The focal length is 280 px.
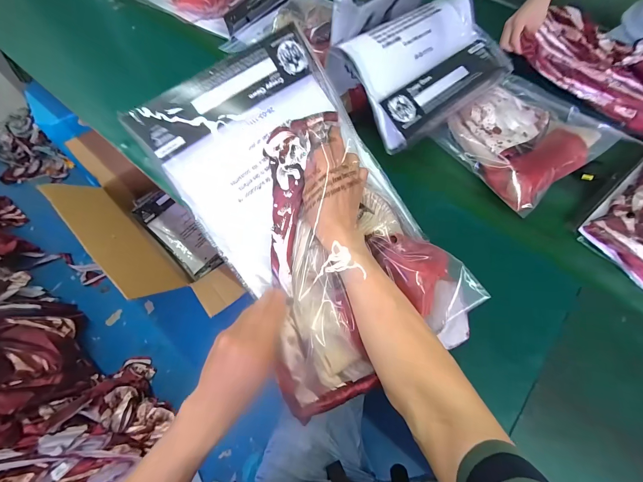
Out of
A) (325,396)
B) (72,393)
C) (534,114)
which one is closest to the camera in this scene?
(325,396)

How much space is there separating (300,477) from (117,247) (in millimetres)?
815

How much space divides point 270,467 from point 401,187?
22.73 inches

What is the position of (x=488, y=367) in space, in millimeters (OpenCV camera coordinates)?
(259, 196, 435)

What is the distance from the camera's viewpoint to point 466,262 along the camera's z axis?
1.638 ft

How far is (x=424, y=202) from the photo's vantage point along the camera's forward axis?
1.829 ft

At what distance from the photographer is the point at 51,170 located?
57.59 inches

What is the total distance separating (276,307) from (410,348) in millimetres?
159

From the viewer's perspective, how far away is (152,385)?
3.523ft

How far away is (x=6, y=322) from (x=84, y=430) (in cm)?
43.3

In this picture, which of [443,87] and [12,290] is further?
[12,290]

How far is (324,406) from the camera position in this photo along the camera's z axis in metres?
0.352

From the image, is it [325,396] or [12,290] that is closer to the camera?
[325,396]

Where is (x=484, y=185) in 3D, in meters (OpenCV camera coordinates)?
(0.302, -0.103, 0.522)

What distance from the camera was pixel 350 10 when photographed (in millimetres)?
476

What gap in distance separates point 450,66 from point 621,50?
0.572m

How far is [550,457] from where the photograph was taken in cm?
38.1

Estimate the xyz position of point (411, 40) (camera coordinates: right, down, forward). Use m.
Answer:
(0.163, -0.362, 0.507)

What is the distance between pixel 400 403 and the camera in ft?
1.029

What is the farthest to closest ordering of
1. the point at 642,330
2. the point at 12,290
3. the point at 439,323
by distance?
the point at 12,290 > the point at 642,330 > the point at 439,323

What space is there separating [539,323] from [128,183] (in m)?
1.373

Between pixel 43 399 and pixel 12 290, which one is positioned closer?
pixel 43 399

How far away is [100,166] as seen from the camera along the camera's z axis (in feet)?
3.433
